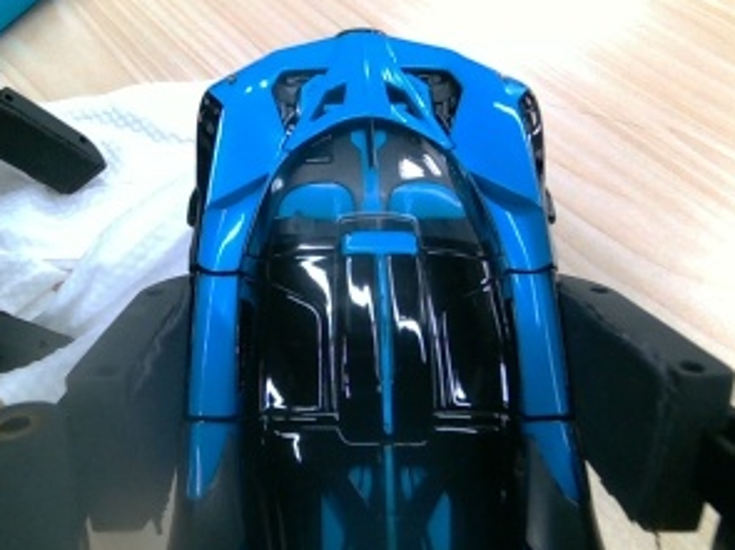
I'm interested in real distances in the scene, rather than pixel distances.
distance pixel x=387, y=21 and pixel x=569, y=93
9.1 cm
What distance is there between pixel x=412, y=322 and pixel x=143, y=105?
20.0 cm
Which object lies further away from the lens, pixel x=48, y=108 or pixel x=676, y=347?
pixel x=48, y=108
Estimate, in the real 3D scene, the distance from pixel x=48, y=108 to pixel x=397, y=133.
19.6 cm
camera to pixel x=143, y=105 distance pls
22.4 cm
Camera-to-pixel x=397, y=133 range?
9.0 cm
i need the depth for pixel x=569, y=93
24.8 cm
